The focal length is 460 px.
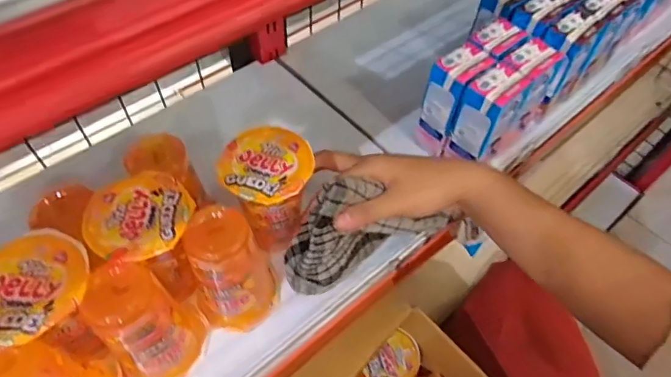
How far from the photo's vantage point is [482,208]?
372 millimetres

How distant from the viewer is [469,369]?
0.51 metres

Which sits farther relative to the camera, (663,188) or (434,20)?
(663,188)

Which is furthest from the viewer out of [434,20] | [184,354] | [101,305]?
[434,20]

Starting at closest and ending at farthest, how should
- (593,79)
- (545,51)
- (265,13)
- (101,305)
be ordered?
1. (265,13)
2. (101,305)
3. (545,51)
4. (593,79)

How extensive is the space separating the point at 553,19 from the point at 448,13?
185 mm

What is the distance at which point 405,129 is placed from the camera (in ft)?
1.71

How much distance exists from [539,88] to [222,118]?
32.7 cm

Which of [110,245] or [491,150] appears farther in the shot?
[491,150]

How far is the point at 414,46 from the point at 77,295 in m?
0.47

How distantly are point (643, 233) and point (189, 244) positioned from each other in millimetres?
1398

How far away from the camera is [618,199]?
1217 mm

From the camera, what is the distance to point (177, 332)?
0.33 m

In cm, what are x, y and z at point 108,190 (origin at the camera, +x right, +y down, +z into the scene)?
(-16.3, 0.2, 33.2)

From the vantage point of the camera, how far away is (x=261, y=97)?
54.0cm

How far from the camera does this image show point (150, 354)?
32.5 cm

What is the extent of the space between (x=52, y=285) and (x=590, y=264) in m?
0.38

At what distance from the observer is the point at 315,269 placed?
1.160 ft

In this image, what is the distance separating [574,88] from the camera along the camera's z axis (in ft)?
1.75

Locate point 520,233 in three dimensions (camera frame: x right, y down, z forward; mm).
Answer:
(149, 36, 373)

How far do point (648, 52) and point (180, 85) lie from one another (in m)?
0.56

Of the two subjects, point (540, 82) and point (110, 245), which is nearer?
point (110, 245)

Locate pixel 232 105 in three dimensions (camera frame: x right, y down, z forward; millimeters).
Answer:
(-115, -93, 519)
